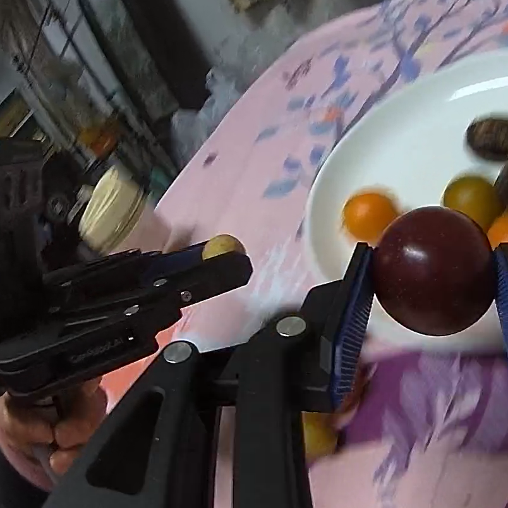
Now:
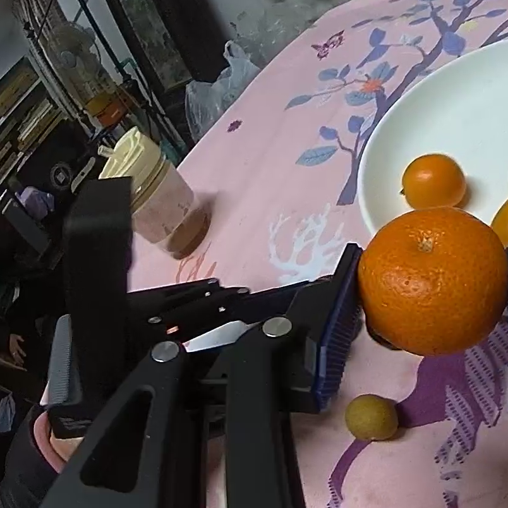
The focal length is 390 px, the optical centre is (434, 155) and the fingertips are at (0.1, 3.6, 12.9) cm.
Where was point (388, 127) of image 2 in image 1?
[335, 162]
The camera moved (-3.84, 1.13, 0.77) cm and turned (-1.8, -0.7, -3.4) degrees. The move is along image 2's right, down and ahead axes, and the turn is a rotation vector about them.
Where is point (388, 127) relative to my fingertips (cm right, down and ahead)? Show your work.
Match in image 1: (335, 162)
Lens distortion: small
Corrected for the turn = (335, 162) rotated by (1.8, 0.7, 3.4) degrees = (340, 144)
Disparity in x = 340 - 388 = -48 px
Pixels from centre = 340 - 434 = -94 px
Depth = (focal length · move right - pixels from centre · move ahead) / disparity = (390 · (-3.84) - (-94) · 0.77) / (-48) = (-1497.6 - (-72.38)) / (-48) = -1425.22 / (-48) = 29.7 cm
Right of the camera = (x - centre x) · depth / focal length = (388 - 434) · 29.7 / 390 = -3.5 cm
Down from the camera = (y - centre y) · depth / focal length = (127 - 155) · 29.7 / 390 = -2.1 cm
Offset = (right, down, depth) - fingertips = (-3.5, -2.1, 29.7) - (0.1, 3.6, 12.9) = (-3.6, -5.7, 16.8) cm
Would closing now pinch that exact spot? no
